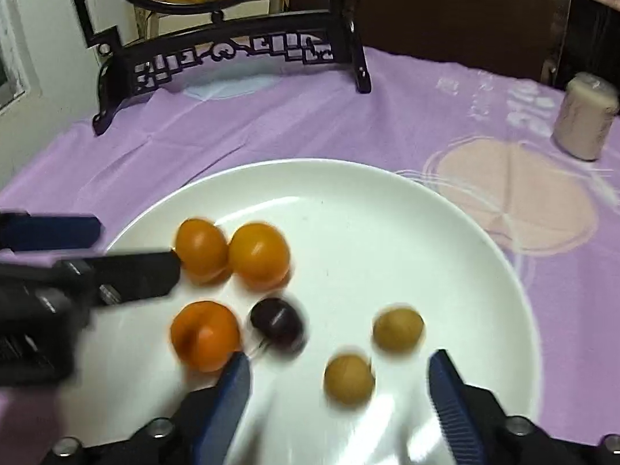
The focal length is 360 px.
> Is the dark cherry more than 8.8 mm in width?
yep
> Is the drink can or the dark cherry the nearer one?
dark cherry
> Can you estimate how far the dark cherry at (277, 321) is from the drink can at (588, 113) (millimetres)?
367
